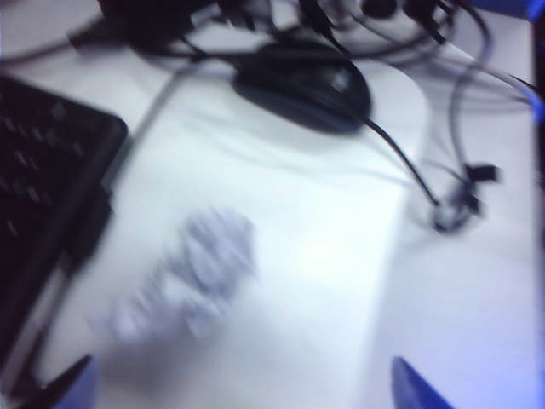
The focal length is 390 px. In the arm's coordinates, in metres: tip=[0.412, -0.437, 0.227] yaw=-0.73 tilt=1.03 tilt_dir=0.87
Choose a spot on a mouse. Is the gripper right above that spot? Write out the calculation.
Mouse: at (306, 85)
Going straight down, the gripper lands at: (273, 399)
Gap right in the image ~ 0.021 m
Gap up in the image ~ 0.191 m
Image right, in the arm's axes = (cos(yaw), sin(yaw)) = (cos(-0.73), sin(-0.73)) = (0.745, -0.667)
Image up, in the arm's axes = (-sin(yaw), cos(yaw)) = (0.667, 0.745)
Move = gap right * image right + gap up * image up = 0.021 * (0.745, -0.667) + 0.191 * (0.667, 0.745) = (0.143, 0.128) m
New position = tip + move = (0.412, -0.437) + (0.143, 0.128) = (0.555, -0.309) m
Distance to move = sqrt(0.143**2 + 0.128**2) = 0.192 m
Lined up (within 0.02 m)? 0.192 >= 0.02, so no
